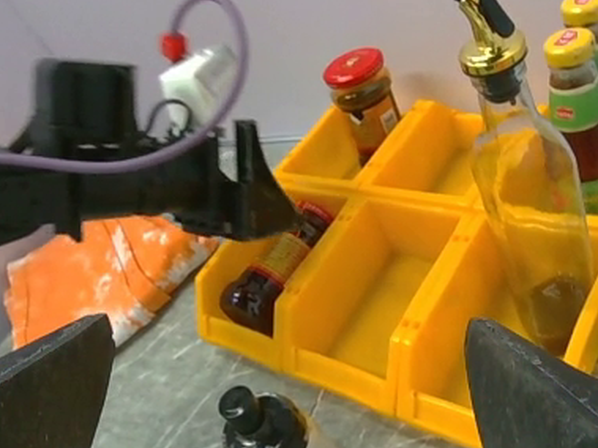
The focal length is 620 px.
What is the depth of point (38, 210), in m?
0.421
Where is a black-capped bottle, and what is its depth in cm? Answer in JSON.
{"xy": [275, 445], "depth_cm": 40.9}
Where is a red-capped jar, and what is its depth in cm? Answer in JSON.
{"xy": [355, 76], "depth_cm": 62.3}
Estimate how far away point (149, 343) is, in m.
0.703
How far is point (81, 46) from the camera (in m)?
0.893
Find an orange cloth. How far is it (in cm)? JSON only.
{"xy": [128, 264], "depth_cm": 74.7}
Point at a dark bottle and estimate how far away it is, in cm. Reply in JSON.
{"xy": [251, 295], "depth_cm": 59.4}
